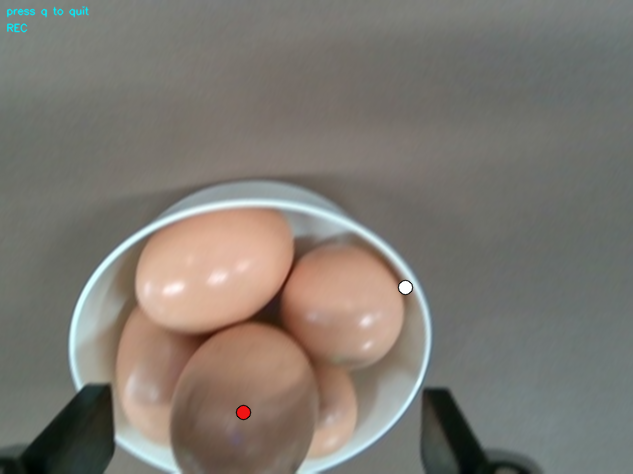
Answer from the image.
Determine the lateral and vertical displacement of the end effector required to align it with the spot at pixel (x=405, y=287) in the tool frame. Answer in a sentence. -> Lining the jaws up with the spot at pixel (x=405, y=287) requires a translation of 0.044 meters to the right and 0.032 meters up.
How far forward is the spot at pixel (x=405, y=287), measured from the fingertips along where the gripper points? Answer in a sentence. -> Ignoring sideways offset, the spot at pixel (x=405, y=287) is ahead of the fingertips along the gripper's axis by 0.013 meters.
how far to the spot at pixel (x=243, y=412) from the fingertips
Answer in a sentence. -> The spot at pixel (x=243, y=412) lies roughly 0.024 meters from the fingertips.
